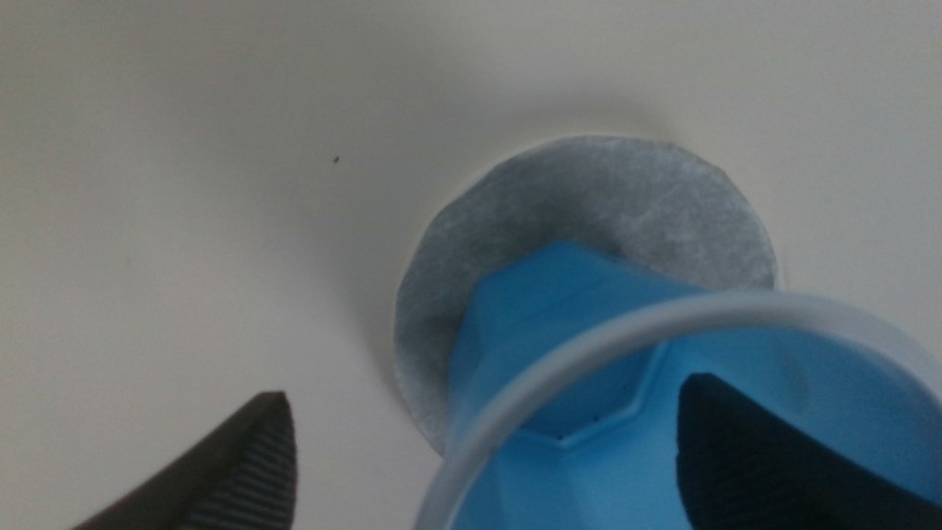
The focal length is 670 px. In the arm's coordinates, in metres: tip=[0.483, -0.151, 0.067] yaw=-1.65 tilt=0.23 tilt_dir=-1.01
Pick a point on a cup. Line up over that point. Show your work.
Cup: at (618, 367)
Going straight down, the gripper lands at: (461, 372)
Offset right in the image ≈ 0.035 m
Offset up in the image ≈ 0.000 m
Image right, in the arm's axes = (cos(yaw), sin(yaw)) = (cos(-1.65), sin(-1.65)) = (-0.079, -0.997)
Image up, in the arm's axes = (-sin(yaw), cos(yaw)) = (0.997, -0.079)
Move = offset right * image right + offset up * image up = 0.035 * (-0.079, -0.997) + 0.000 * (0.997, -0.079) = (-0.003, -0.035) m
Target = tip + move = (0.483, -0.151) + (-0.003, -0.035) = (0.480, -0.186) m
Length of the move = sqrt((-0.003)^2 + (-0.035)^2) = 0.035 m
Already lined up (within 0.02 m)? 0.035 >= 0.02, so no
